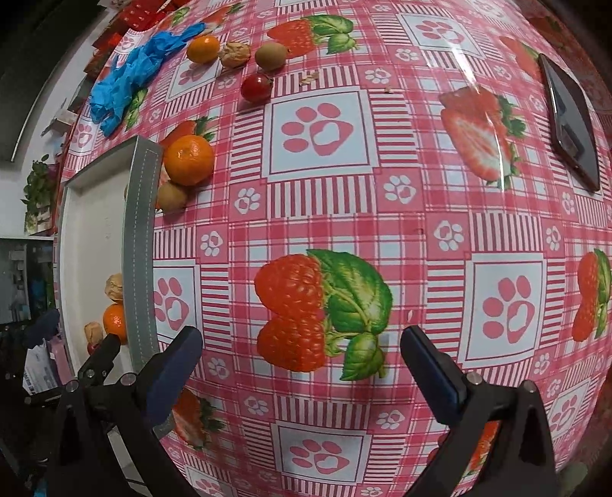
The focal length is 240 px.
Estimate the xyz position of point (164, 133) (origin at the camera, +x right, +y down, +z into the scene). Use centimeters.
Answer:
(-13.8, -11.7, 18.3)

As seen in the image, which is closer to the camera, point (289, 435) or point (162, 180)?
point (289, 435)

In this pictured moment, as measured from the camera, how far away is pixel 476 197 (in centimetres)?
11.6

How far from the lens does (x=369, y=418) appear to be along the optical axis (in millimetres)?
124

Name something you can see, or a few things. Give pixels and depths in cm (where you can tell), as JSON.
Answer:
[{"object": "dark phone", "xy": [571, 122]}, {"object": "pink strawberry-print tablecloth", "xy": [422, 237], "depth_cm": 12.5}]

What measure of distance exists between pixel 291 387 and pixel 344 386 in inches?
1.41

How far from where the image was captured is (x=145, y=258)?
166mm

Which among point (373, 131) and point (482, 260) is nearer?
point (482, 260)

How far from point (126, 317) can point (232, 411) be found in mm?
114

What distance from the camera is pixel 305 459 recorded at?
13.3 cm

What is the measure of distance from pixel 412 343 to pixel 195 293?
148mm

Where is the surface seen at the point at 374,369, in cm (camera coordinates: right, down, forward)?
(4.3, 7.3, 12.7)

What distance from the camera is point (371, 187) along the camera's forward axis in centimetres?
13.4

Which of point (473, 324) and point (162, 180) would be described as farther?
point (162, 180)

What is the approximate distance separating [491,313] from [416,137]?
0.396 feet

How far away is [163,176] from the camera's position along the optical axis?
17.8cm

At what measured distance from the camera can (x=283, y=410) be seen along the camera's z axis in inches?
5.49

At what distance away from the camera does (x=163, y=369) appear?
0.065 m
